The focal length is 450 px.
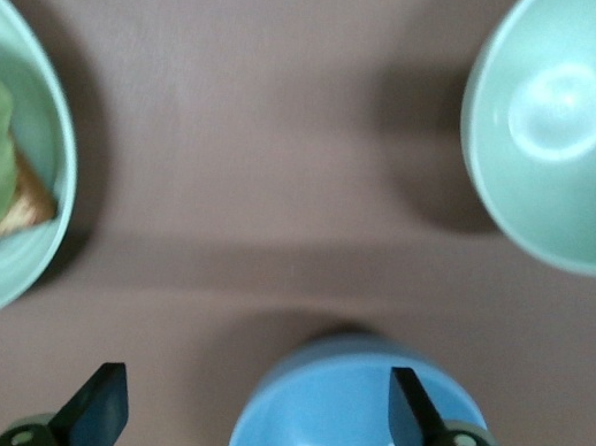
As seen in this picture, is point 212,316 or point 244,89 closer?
point 244,89

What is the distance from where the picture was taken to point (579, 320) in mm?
266

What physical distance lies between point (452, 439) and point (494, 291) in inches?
6.79

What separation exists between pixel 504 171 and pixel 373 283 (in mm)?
91

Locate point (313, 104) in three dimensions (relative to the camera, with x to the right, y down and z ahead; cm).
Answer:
(0.8, -6.0, 22.7)

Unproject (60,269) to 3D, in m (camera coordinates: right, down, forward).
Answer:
(-0.137, 0.027, 0.252)

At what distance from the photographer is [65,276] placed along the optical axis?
0.832 feet

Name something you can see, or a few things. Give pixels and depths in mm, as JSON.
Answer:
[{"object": "green bowl", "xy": [571, 114], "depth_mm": 220}]

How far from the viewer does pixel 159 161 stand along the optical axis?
23.4 centimetres

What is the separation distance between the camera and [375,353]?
0.221 m

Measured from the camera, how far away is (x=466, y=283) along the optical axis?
0.258 metres

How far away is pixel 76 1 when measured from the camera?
209mm

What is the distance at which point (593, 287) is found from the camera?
26.0 centimetres

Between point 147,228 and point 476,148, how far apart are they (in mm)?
172

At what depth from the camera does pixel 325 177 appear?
0.783 feet

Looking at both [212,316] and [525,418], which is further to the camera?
[525,418]

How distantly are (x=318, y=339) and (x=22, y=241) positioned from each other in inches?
6.93
